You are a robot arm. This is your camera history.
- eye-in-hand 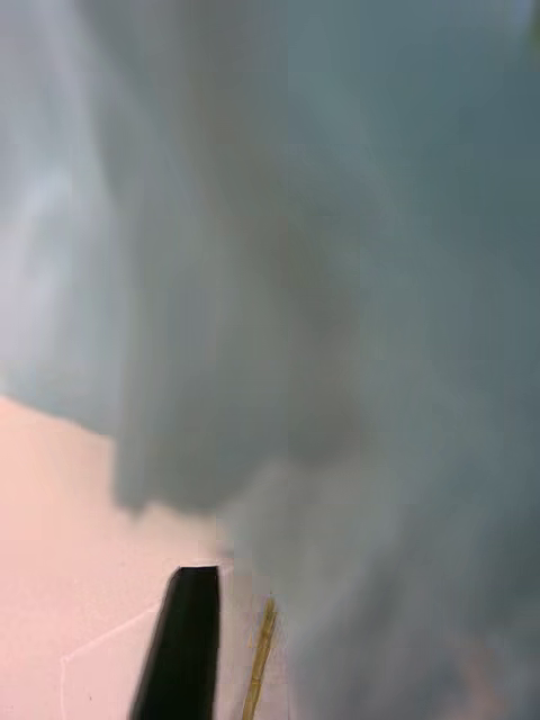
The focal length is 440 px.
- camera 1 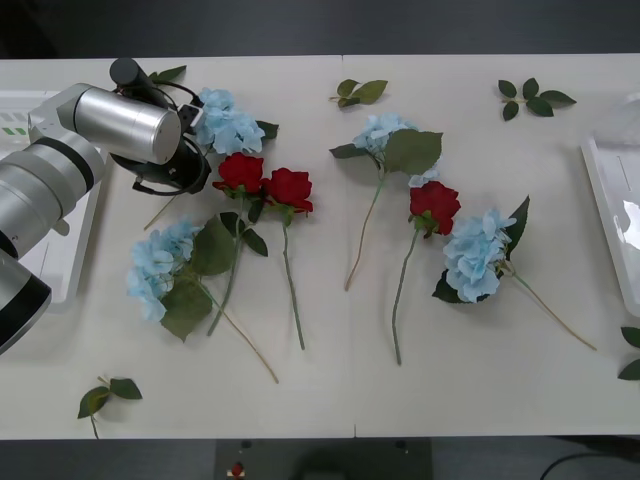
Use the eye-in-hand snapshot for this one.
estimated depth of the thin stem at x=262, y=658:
11.4 centimetres
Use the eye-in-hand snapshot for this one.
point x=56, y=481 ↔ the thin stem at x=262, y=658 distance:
7.2 centimetres
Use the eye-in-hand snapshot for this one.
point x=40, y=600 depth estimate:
12.6 centimetres
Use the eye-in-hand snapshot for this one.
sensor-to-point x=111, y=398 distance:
11.8 centimetres
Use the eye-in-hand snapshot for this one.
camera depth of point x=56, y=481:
12.0 centimetres
